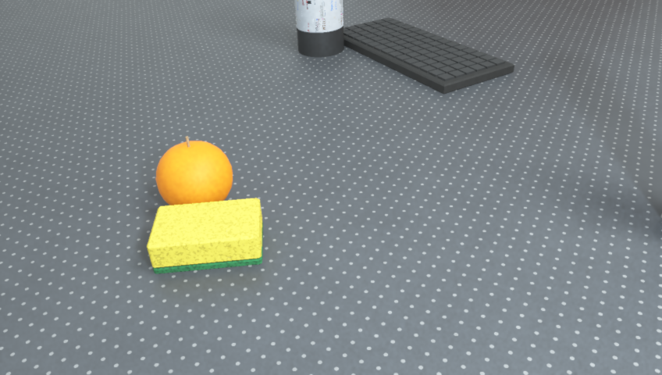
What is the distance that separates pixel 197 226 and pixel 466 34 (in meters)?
0.663

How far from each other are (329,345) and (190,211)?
179 mm

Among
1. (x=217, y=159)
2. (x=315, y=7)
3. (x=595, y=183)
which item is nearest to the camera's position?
(x=217, y=159)

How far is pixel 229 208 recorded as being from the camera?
1.603 ft

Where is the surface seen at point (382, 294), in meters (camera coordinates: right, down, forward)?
(0.041, 0.083, 0.434)

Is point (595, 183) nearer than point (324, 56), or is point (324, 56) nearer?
point (595, 183)

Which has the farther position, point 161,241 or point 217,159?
point 217,159

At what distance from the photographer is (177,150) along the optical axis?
1.678 ft

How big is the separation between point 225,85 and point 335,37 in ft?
0.650

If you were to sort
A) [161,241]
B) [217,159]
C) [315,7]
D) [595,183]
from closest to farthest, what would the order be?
[161,241] < [217,159] < [595,183] < [315,7]

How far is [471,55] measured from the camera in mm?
821

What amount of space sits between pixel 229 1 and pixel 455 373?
40.80 inches

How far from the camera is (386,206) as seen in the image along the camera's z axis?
1.752 ft

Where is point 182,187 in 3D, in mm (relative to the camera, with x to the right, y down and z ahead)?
(-133, 0, 498)

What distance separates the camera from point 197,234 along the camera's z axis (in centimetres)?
45.9

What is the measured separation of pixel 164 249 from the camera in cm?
45.2

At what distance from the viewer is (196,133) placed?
681mm

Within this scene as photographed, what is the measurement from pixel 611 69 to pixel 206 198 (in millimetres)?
615

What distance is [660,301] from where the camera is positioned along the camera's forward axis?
415 mm

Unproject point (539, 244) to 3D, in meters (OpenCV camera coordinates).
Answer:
(0.179, 0.049, 0.477)

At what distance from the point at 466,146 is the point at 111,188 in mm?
388

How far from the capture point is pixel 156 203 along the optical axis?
55.6 centimetres

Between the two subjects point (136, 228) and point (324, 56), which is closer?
point (136, 228)
